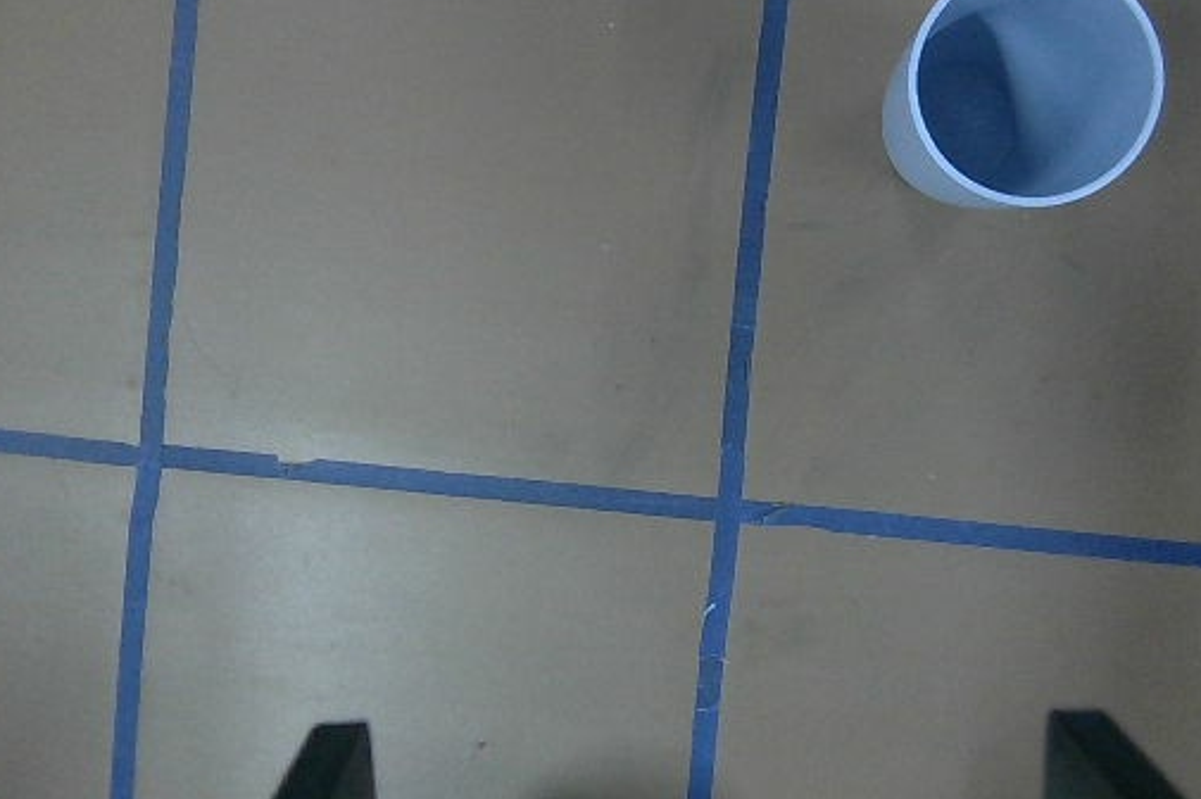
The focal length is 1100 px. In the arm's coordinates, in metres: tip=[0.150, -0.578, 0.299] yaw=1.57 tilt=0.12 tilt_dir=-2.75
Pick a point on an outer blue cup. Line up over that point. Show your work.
Outer blue cup: pixel (1026, 93)
Going straight down, the gripper lands at: (688, 498)
Error right in the picture: about 0.134 m
Error up in the picture: about 0.160 m
Picture right, in the arm's axes = (cos(yaw), sin(yaw)) = (cos(1.57), sin(1.57)) = (0.001, 1.000)
Picture up, in the arm's axes = (-sin(yaw), cos(yaw)) = (-1.000, 0.001)
Move = error right * picture right + error up * picture up = 0.134 * (0.001, 1.000) + 0.160 * (-1.000, 0.001) = (-0.160, 0.134) m
Goal = tip + move = (0.150, -0.578) + (-0.160, 0.134) = (-0.010, -0.444) m
Length of the move = sqrt((-0.160)^2 + 0.134^2) = 0.209 m
Lined up before moving (within 0.02 m)? 0.209 >= 0.02, so no
